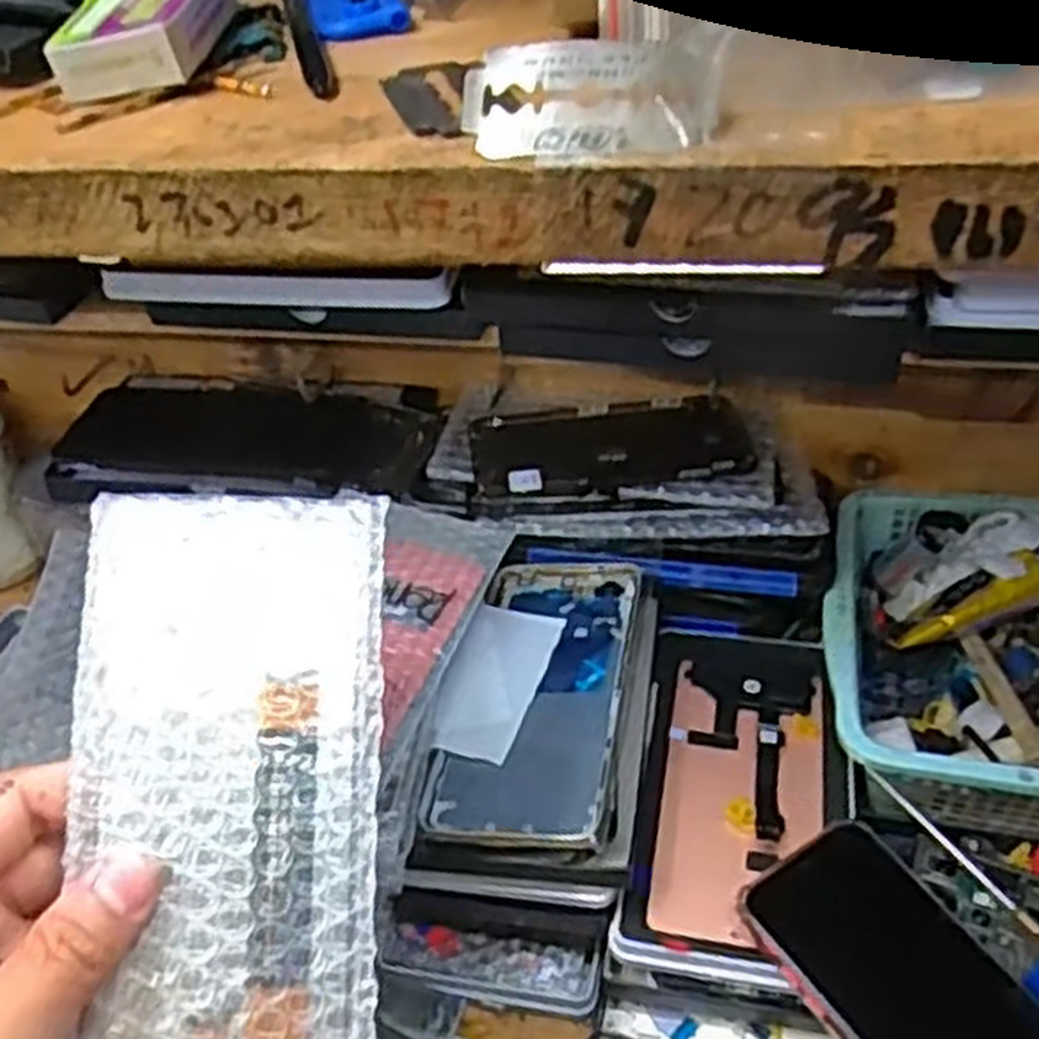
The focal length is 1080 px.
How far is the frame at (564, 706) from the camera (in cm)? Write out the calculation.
Edge pixels: (550, 564), (509, 847)
Actual size: about 13.2 cm
Apparent size = sqrt((550 - 509)^2 + (847 - 564)^2) = 286 px
Depth = focal length * actual size / apparent size = 1080 * 13.2 / 286 = 49.8 cm
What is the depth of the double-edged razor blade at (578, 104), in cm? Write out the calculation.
Edge pixels: (462, 106), (721, 89)
Actual size: about 4.3 cm
Apparent size = sqrt((721 - 462)^2 + (106 - 89)^2) = 260 px
Depth = focal length * actual size / apparent size = 1080 * 4.3 / 260 = 17.9 cm
